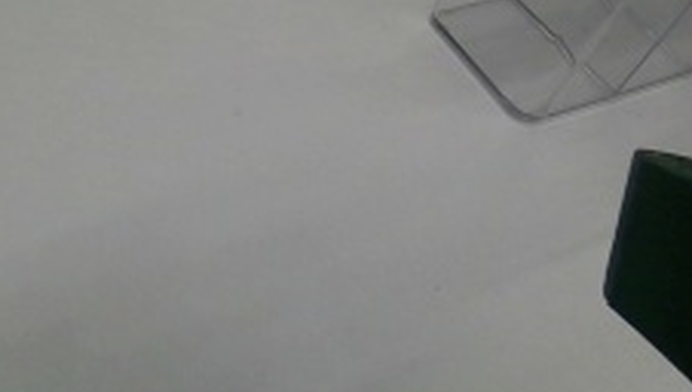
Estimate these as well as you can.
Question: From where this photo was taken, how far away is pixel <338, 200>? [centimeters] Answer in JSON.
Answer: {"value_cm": 20}

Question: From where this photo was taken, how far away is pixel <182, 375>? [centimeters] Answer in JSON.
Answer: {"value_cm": 16}

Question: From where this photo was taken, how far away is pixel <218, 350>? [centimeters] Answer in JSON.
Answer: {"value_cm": 16}

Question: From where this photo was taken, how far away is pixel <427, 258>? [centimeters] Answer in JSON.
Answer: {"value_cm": 19}

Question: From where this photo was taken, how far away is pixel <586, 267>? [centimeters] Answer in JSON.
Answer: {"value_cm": 21}

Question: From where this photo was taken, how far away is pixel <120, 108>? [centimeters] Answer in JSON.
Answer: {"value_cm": 19}

